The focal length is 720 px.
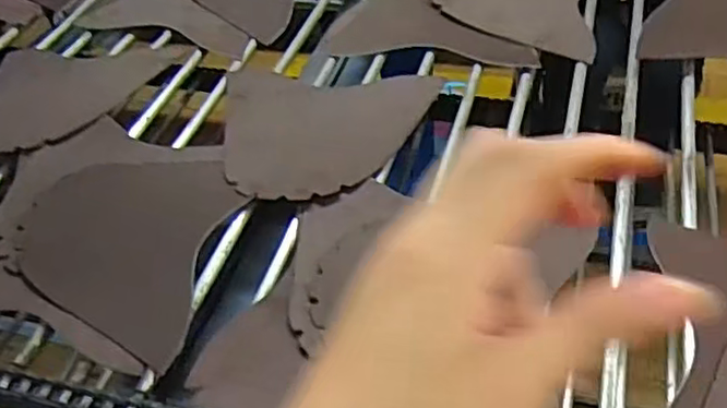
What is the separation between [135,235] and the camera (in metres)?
0.709

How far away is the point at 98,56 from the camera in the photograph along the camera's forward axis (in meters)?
0.914

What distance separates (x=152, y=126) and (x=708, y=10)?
652 millimetres

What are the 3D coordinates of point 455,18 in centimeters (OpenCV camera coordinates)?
(11.3, -22.8, 88.1)

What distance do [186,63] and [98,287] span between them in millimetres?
317

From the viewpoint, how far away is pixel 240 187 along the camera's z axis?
711 mm

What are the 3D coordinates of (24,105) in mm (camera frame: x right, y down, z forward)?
(-390, -114, 827)

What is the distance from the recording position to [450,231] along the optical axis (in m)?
0.198

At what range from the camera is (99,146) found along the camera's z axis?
747mm

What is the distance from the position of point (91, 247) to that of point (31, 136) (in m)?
0.174

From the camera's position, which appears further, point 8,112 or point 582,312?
point 8,112

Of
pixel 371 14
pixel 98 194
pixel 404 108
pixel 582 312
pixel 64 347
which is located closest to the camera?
pixel 582 312

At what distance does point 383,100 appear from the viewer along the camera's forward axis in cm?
80.8

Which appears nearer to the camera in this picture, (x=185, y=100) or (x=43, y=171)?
(x=43, y=171)

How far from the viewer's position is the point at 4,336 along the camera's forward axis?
608 mm

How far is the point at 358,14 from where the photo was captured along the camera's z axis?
0.934m

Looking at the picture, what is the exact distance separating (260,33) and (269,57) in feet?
0.161

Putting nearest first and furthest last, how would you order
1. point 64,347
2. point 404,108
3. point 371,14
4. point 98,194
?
point 64,347 < point 98,194 < point 404,108 < point 371,14

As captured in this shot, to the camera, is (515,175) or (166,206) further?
(166,206)

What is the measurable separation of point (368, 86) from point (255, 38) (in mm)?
182

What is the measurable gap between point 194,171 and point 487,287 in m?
0.577

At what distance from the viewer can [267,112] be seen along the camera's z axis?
2.576ft

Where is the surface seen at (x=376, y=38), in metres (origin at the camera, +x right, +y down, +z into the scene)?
(0.015, -0.204, 0.885)
